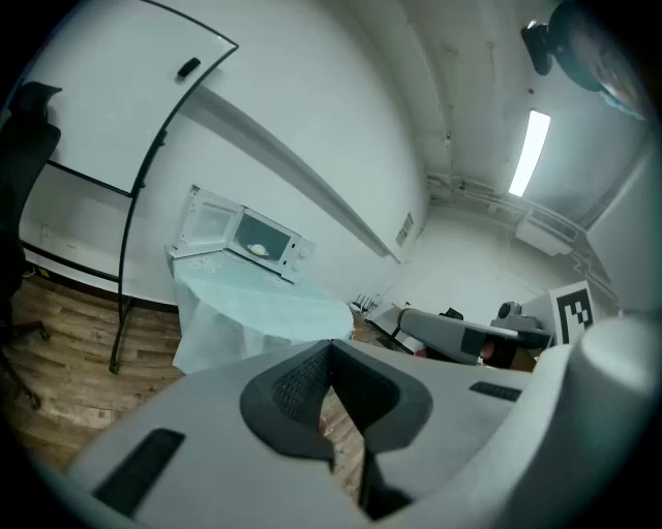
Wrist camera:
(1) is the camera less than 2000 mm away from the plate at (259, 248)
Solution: Yes.
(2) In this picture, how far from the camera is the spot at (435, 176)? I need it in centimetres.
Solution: 226.2 cm.
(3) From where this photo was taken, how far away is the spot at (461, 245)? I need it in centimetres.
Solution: 247.5 cm.
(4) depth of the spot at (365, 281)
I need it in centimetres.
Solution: 272.9 cm.
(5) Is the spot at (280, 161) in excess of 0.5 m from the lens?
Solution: Yes.
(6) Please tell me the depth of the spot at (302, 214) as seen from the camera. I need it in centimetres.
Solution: 136.1 cm.
